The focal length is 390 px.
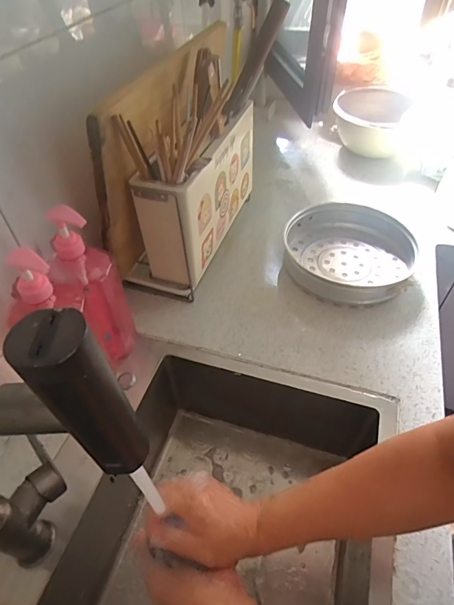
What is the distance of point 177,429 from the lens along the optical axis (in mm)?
775

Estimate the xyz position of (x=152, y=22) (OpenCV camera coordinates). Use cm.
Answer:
(-16.8, -63.0, 87.2)

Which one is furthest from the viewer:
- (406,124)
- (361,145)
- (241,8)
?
(361,145)

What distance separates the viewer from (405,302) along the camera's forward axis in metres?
0.703

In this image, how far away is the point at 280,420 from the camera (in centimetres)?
70.4

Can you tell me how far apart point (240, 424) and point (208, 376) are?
159 mm

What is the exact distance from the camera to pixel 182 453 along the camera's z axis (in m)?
0.732

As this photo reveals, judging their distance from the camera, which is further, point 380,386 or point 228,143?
point 228,143

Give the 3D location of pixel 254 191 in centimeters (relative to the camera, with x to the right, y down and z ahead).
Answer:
(7.0, -27.7, 96.8)

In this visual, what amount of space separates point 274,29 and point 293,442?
0.743 metres

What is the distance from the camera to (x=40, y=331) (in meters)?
0.166

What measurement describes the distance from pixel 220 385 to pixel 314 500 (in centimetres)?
31.7

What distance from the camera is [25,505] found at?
1.371 ft

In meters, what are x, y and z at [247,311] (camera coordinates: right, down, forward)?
(0.039, 0.016, 0.719)

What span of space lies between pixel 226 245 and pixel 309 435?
41.2 centimetres

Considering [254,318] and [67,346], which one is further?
[254,318]

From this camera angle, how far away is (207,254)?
2.362ft

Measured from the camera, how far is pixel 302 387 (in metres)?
0.608

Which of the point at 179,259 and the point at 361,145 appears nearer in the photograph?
the point at 179,259

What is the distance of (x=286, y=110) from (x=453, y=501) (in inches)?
47.15

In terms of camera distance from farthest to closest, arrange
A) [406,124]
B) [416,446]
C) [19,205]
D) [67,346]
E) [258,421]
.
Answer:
[406,124]
[258,421]
[19,205]
[416,446]
[67,346]

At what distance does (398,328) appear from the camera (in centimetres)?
67.5
